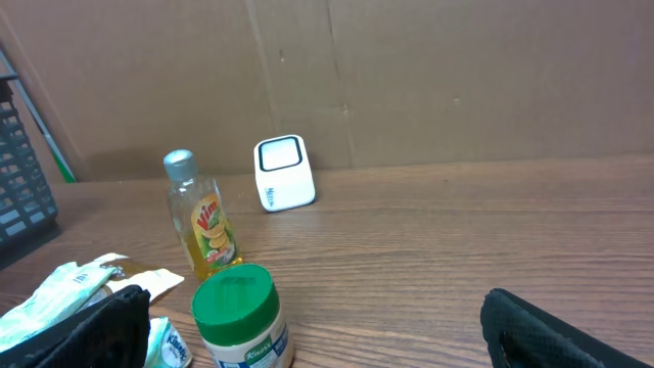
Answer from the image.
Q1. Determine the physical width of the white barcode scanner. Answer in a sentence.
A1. A grasp on the white barcode scanner requires a jaw opening of about 3.5 in.

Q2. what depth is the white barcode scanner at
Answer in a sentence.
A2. Along the camera's viewing axis, the white barcode scanner is 21.1 in out.

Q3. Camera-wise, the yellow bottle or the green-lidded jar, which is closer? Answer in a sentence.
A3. In this photo, of the yellow bottle and the green-lidded jar, the one closer to the camera is the green-lidded jar.

